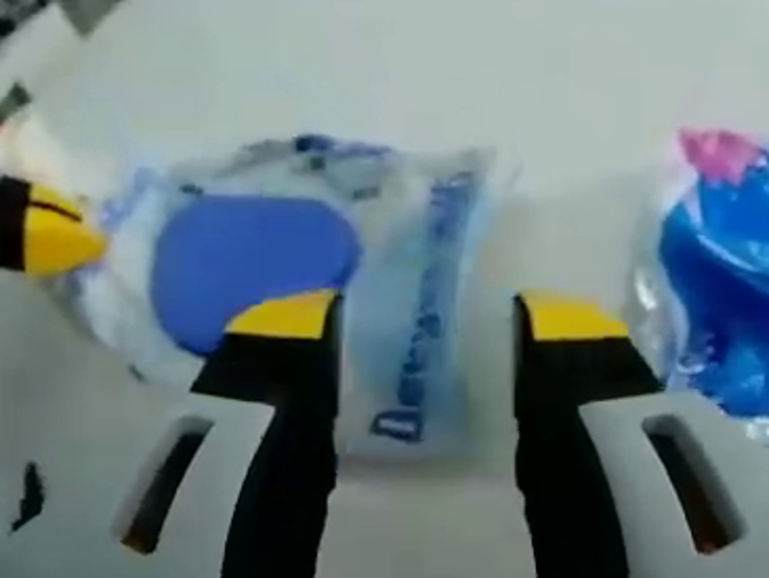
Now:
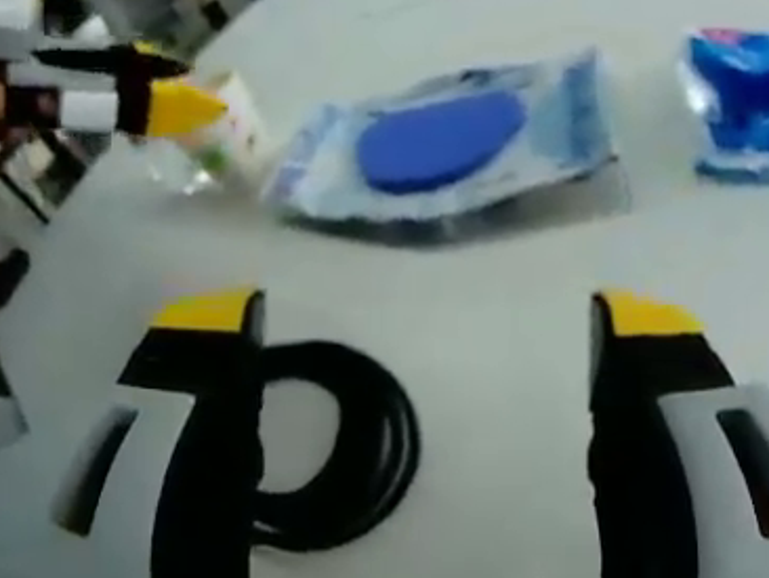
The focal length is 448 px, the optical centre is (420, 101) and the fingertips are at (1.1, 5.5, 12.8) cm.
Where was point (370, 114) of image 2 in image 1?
[185, 189]
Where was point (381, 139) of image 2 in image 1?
[178, 245]
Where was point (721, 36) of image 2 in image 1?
[713, 155]
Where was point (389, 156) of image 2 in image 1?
[181, 278]
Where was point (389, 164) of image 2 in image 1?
[178, 294]
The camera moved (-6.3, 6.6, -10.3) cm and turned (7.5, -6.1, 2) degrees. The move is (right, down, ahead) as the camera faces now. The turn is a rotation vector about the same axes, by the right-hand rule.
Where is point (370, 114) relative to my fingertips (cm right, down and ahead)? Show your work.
Same point in image 1: (185, 189)
Lens distortion: large, but it mostly cancels out here
Corrected for the turn = (185, 189) rotated by (-7.5, 6.1, -2) degrees = (240, 253)
Shift in y = 253 - 114 = 139 px
Pixels from centre = 253 - 101 = 152 px
Depth = (focal length * move down - pixels from centre * move ahead) / shift = (448 * 6.6 - 152 * (-10.3)) / 139 = (2956.8 - (-1565.6)) / 139 = 4522.4 / 139 = 32.5 cm
Right of the camera = (x - centre x) * depth / focal length = (370 - 420) * 32.5 / 448 = -3.6 cm
Down from the camera = (y - centre y) * depth / focal length = (114 - 101) * 32.5 / 448 = 0.9 cm
Offset = (right, down, depth) - fingertips = (-3.6, 0.9, 32.5) - (1.1, 5.5, 12.8) = (-4.7, -4.6, 19.7) cm
Between the fingers? no
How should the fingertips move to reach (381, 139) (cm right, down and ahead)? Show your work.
Same point in image 1: (178, 245)
Lens distortion: too large to triangulate
Depth ≈ 27.8 cm
Right of the camera = (x - centre x) * depth / focal length = (381 - 420) * 27.8 / 448 = -2.4 cm
Down from the camera = (y - centre y) * depth / focal length = (139 - 101) * 27.8 / 448 = 2.4 cm
Offset = (right, down, depth) - fingertips = (-2.4, 2.4, 27.8) - (1.1, 5.5, 12.8) = (-3.5, -3.1, 15.0) cm
Between the fingers? no
